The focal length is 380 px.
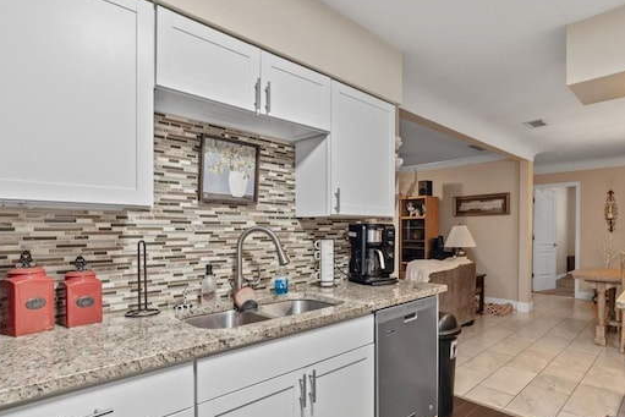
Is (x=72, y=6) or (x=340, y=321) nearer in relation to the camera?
(x=72, y=6)

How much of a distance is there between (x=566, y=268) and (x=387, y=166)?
27.9ft

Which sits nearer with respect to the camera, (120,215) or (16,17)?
(16,17)

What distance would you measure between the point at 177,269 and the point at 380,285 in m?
1.20

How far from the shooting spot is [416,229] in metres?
6.43

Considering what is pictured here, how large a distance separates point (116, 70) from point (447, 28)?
1940 millimetres

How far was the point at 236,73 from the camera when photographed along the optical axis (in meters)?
1.79

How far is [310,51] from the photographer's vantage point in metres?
2.12

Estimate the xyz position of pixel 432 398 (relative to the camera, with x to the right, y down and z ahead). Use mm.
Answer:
(723, 1143, 2202)

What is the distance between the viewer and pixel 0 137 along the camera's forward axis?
48.2 inches

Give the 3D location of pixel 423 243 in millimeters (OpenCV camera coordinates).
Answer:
(1877, 600, 6270)

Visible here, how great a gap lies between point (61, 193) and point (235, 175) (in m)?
0.87

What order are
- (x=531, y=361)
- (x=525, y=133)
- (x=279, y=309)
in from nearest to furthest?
(x=279, y=309)
(x=531, y=361)
(x=525, y=133)

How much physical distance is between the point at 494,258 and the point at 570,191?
13.8 feet

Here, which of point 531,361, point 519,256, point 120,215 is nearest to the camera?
point 120,215

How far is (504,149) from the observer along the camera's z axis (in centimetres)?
495

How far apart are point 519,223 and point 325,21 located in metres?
4.91

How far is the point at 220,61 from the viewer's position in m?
1.74

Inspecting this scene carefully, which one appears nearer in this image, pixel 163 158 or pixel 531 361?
pixel 163 158

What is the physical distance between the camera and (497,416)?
2421mm

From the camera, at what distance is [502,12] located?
2.21 metres

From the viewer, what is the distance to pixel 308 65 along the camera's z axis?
212 centimetres

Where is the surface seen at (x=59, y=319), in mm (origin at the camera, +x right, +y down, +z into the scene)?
(-949, 423, 1497)
